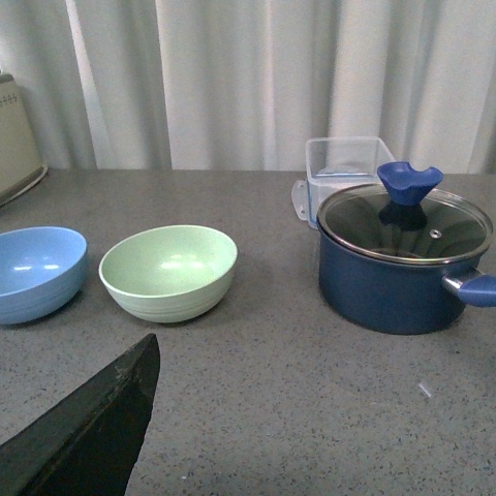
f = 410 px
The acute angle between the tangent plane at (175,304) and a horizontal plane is 75°.
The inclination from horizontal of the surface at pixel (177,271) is 35°.
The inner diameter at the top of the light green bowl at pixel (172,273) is 13.0 centimeters.
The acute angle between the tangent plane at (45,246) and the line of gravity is 30°.
